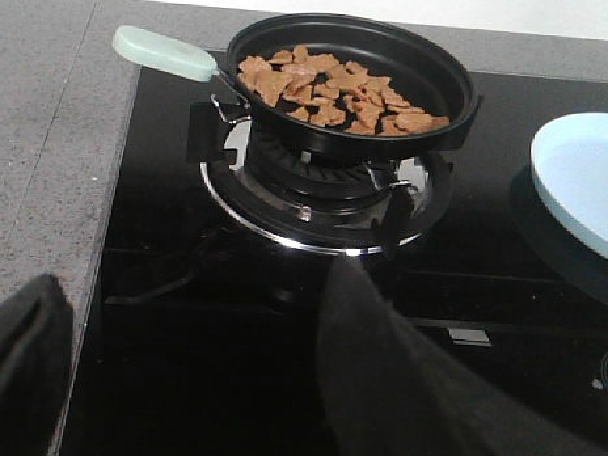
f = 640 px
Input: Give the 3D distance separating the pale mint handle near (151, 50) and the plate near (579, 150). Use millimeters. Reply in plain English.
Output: About 360 millimetres apart.
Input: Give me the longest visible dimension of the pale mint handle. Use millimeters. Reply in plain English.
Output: It's 64 millimetres long.
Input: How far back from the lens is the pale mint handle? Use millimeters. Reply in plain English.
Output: I'd say 366 millimetres.
